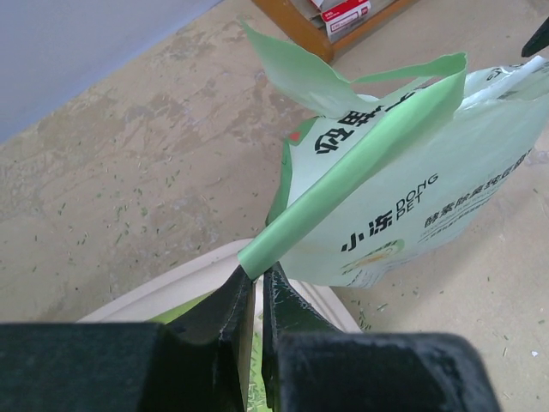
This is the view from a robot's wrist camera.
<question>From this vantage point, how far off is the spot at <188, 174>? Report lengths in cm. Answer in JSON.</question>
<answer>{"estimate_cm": 42.6}</answer>
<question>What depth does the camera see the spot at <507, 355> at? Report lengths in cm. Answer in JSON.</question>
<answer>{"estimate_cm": 35.3}</answer>
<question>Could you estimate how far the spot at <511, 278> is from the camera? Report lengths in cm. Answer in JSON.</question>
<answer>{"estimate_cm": 37.3}</answer>
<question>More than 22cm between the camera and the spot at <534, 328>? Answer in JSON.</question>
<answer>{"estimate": true}</answer>
